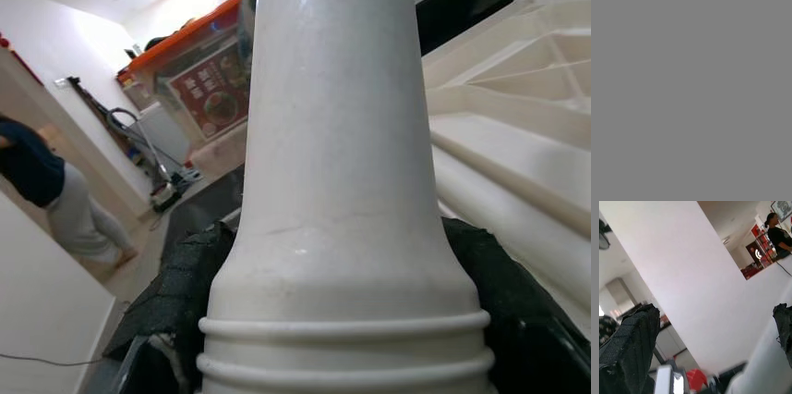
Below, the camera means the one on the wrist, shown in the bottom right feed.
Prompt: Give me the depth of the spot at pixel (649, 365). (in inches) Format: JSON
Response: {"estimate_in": 4}

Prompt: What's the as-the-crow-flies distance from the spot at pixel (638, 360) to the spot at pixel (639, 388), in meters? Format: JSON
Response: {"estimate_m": 0.01}

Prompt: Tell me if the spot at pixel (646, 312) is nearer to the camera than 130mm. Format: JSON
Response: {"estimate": true}

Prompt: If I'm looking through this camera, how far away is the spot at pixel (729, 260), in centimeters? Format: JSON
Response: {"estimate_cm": 112}

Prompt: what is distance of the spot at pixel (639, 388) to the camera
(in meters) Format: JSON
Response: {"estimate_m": 0.08}

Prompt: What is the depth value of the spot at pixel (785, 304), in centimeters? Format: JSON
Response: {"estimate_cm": 10}

